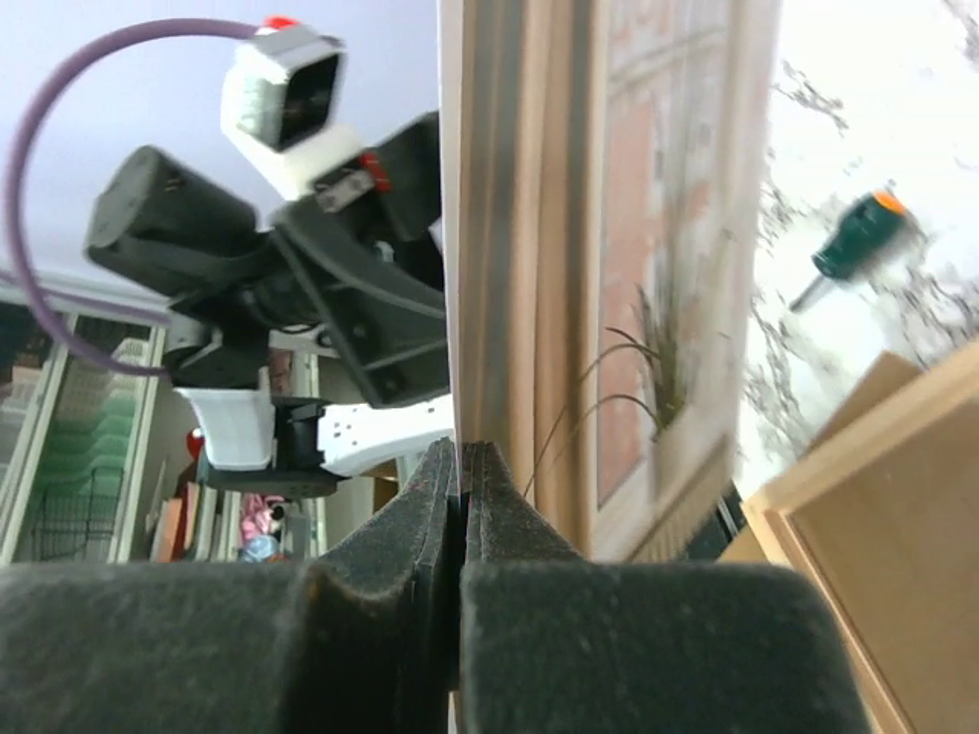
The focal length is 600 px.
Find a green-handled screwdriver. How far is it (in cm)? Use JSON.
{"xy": [872, 222], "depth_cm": 38.7}
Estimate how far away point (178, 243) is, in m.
0.29
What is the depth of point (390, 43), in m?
0.57
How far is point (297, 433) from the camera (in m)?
0.60
